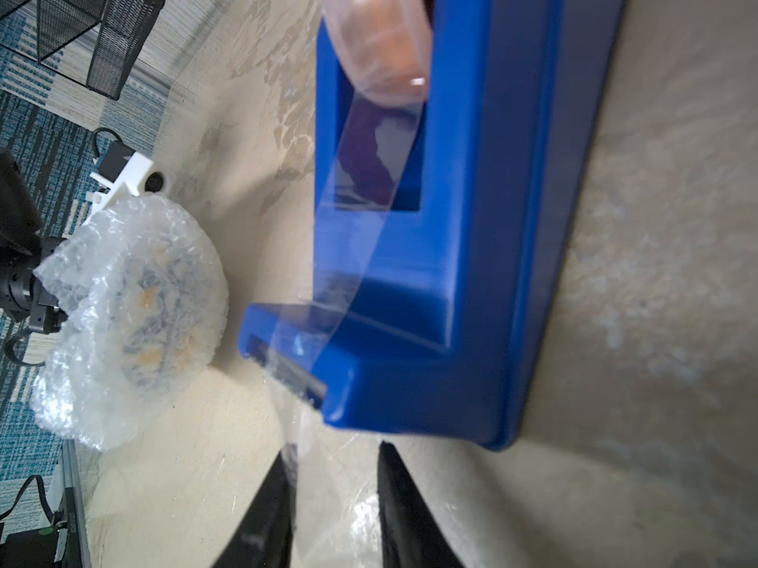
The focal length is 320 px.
**The gripper should point straight at the tape dispenser at (477,245). How far must it move in each in-plane direction? Answer in centimetres. No need to be exact.**
right by 3 cm; up by 6 cm

**In which lateral direction, left or right, does the bowl at (162,306) sit relative to the gripper?**
left

**Project the fingertip-to-bowl at (162,306) vector onto the approach axis: how long is it? Answer in centimetres. No need to be exact.**
~9 cm

